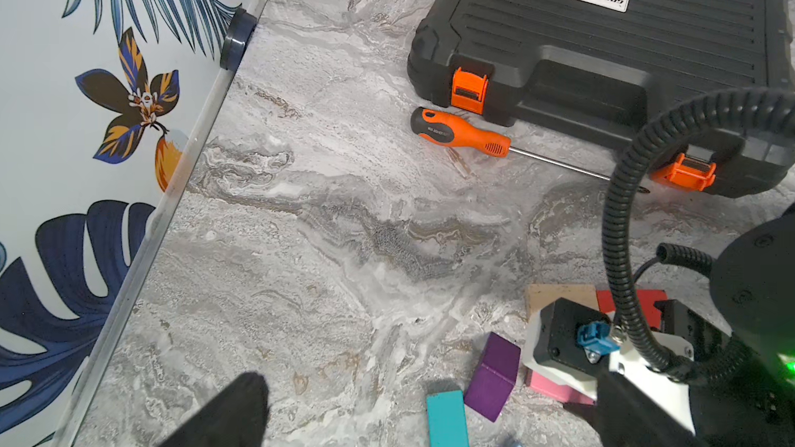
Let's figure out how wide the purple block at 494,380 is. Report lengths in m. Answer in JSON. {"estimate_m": 0.031}
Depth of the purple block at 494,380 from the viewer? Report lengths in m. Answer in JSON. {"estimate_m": 0.277}
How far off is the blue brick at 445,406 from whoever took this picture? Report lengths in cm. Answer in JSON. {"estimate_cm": 28.0}
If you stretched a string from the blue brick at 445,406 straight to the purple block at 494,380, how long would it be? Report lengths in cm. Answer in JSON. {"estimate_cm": 4.4}
